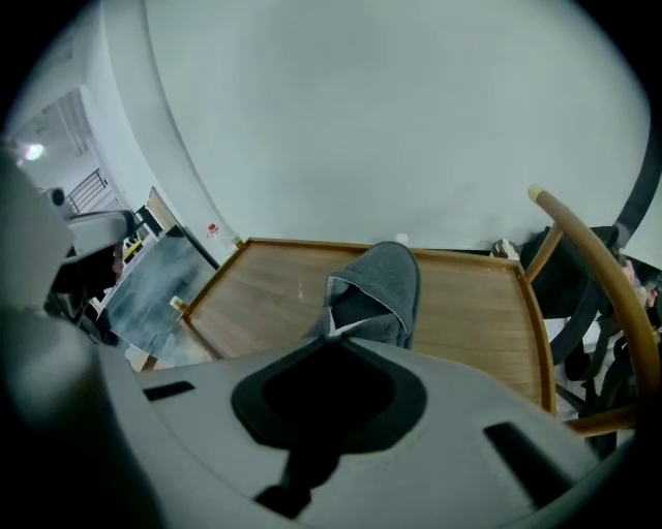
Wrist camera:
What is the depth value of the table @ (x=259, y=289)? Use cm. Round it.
29 cm.

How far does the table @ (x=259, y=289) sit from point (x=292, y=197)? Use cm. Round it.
33 cm.

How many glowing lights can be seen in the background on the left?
There is one glowing light.

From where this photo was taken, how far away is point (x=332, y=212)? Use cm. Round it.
49 cm.

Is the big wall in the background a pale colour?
Yes, the wall is a pale, whitish colour.

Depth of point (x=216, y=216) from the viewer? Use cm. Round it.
61 cm.

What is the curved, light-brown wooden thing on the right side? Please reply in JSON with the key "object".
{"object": "chair"}

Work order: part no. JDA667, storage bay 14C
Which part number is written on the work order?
The part number is JDA667.

